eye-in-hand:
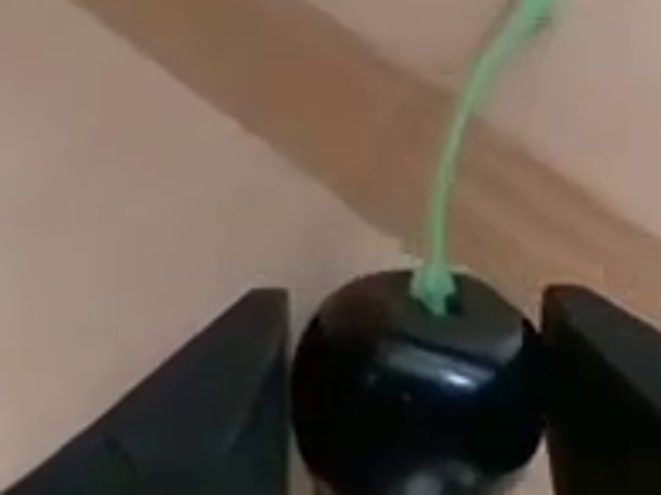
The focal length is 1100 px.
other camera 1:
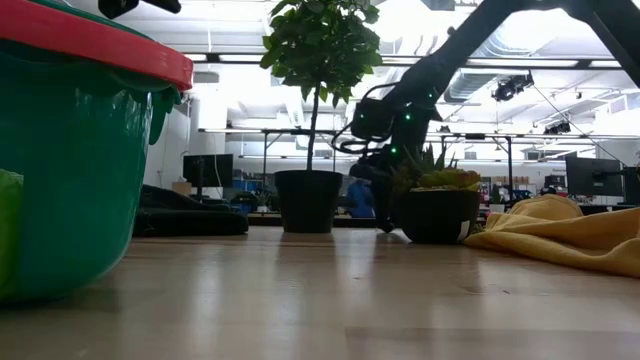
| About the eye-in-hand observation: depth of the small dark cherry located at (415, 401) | 9.6 centimeters |
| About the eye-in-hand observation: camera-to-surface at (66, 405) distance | 12.5 centimeters |
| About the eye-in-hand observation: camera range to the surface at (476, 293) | 10.3 centimeters |
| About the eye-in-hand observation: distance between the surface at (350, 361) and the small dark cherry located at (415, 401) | 0.7 centimeters |
